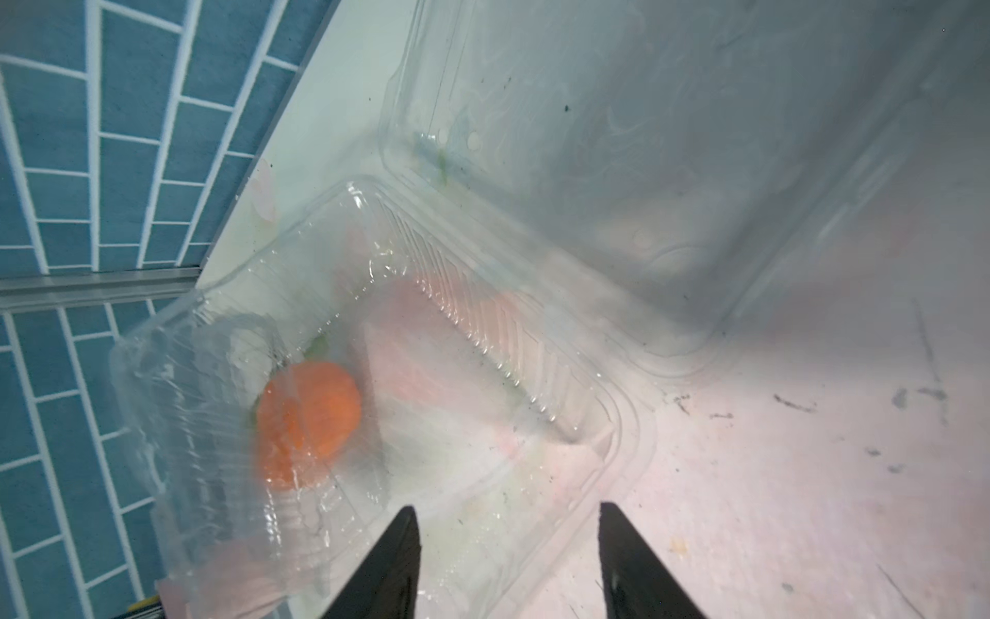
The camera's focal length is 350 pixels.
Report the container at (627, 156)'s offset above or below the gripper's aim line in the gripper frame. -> Up: 8.1cm
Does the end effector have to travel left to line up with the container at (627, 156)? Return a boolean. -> False
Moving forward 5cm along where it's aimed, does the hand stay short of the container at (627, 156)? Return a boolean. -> True
